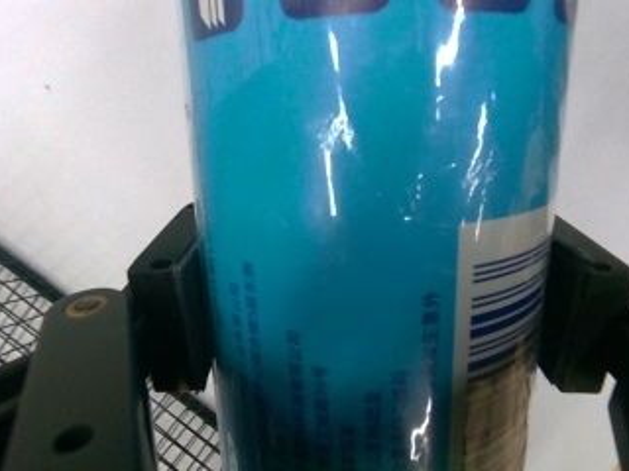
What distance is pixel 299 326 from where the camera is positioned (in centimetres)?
6.6

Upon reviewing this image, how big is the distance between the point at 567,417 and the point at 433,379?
0.672ft

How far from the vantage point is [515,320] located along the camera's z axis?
71mm

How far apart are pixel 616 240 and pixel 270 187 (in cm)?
21.9

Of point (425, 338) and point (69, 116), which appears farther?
point (69, 116)

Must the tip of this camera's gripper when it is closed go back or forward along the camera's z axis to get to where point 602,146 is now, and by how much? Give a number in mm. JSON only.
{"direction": "forward", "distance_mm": 102}

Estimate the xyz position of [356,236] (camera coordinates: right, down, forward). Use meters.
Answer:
(0.006, 0.000, 0.061)

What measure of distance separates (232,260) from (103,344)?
0.075 ft

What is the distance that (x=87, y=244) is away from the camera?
0.240 metres

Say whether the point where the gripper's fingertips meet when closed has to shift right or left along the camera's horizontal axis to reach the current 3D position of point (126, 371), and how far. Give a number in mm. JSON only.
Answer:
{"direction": "left", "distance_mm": 36}

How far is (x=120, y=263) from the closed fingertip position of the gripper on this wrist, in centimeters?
17.6

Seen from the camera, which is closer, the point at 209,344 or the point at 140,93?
the point at 209,344

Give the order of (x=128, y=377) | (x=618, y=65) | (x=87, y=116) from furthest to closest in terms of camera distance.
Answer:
(x=87, y=116) > (x=618, y=65) > (x=128, y=377)

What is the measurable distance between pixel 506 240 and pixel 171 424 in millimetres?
229

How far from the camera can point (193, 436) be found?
238 mm

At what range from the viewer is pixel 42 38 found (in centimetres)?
23.4

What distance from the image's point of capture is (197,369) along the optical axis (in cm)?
8.4

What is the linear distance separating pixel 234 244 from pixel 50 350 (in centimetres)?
3.1

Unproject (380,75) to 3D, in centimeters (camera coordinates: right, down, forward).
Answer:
(0.9, -2.1, 5.5)

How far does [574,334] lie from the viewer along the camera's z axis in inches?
3.05

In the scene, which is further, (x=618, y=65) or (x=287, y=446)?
(x=618, y=65)

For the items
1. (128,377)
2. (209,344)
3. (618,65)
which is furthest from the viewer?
(618,65)

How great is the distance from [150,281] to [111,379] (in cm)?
2.1

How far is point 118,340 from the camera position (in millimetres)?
66

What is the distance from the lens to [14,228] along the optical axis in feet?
0.796

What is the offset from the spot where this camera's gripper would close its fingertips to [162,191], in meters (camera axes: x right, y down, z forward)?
(-0.092, -0.019, 0.126)

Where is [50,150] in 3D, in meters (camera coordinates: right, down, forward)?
(-0.144, -0.047, 0.238)
